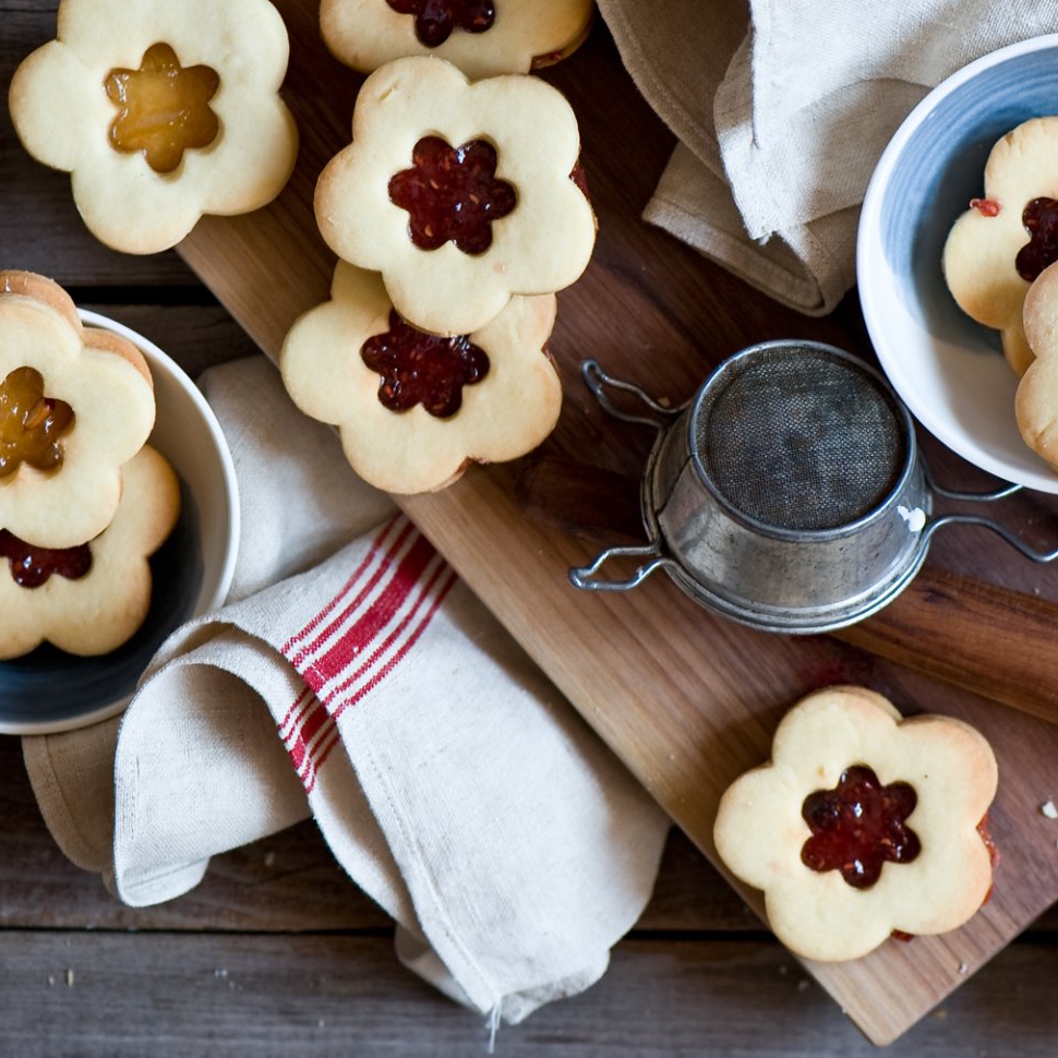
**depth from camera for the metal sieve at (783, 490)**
48.7cm

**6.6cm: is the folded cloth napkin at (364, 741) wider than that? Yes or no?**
yes

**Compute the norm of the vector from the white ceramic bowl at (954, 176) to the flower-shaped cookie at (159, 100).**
18.8cm

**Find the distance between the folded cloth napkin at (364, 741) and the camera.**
53.3cm

